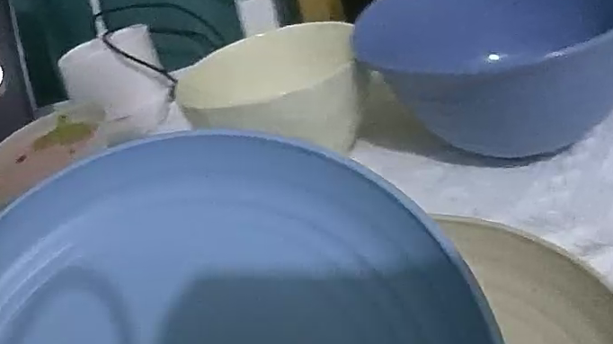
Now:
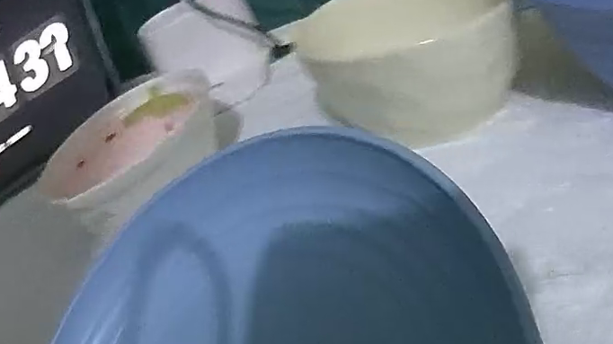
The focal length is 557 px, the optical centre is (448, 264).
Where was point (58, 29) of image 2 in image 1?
out of view
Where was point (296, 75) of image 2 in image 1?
[180, 118]
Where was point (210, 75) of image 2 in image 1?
[115, 110]
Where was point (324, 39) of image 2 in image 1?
[201, 89]
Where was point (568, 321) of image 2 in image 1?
hidden
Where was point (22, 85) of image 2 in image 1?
out of view
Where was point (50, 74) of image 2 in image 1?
out of view
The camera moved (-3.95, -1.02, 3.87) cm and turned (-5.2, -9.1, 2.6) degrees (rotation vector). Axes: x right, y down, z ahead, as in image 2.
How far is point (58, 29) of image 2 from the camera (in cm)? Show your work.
Match in image 1: out of view, so can't triangulate
Estimated depth ≈ 36.2 cm
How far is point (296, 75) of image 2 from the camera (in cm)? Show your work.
Match in image 1: (180, 118)
Lens distortion: too large to triangulate
Estimated depth ≈ 38.6 cm
